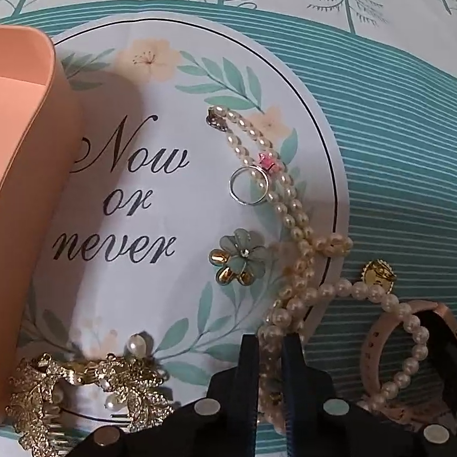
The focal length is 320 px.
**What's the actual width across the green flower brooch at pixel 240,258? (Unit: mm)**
23 millimeters.

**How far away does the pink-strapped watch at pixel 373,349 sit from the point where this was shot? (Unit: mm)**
137 millimeters.

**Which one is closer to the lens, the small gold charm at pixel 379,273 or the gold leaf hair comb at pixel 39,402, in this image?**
The gold leaf hair comb.

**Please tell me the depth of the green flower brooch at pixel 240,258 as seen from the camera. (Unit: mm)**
132 millimeters.

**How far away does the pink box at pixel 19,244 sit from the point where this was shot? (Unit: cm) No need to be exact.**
9 centimeters.

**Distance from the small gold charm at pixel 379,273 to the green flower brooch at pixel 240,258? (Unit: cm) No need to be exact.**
6 centimeters.

